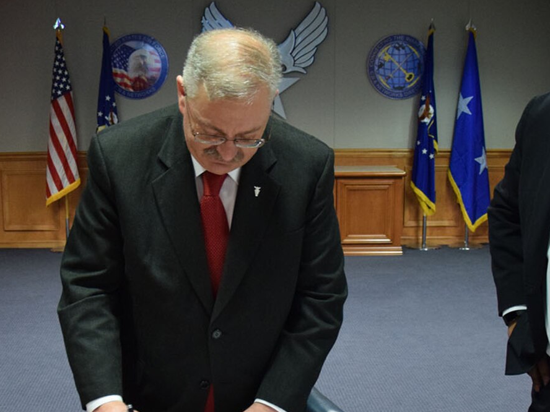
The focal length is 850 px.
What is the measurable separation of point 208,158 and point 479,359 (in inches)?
152

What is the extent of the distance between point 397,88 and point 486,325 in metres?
3.79

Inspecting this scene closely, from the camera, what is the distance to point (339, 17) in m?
8.88

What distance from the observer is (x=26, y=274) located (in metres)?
7.31

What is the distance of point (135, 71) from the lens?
871 cm

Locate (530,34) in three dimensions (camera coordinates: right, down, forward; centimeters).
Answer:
(264, -177, 918)

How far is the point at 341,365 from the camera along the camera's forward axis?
15.9ft

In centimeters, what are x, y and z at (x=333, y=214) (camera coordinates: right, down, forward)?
(12, 2, 180)

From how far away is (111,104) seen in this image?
849 centimetres

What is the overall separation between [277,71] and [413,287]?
570cm

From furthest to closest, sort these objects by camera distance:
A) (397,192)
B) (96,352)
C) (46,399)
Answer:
1. (397,192)
2. (46,399)
3. (96,352)

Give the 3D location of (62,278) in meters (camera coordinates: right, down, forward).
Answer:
(-0.41, 0.14, 1.64)

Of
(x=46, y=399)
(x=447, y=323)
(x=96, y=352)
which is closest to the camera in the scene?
(x=96, y=352)

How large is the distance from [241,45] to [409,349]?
403cm

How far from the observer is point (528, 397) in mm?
4354

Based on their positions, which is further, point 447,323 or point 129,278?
point 447,323

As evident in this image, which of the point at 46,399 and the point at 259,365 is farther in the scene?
the point at 46,399

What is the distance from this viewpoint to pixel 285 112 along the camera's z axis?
8.92m

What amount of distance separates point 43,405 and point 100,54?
208 inches

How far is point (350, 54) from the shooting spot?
8.93 meters

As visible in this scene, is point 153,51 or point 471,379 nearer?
point 471,379

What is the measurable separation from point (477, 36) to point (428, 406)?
576 centimetres

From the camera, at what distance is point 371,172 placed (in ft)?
27.4
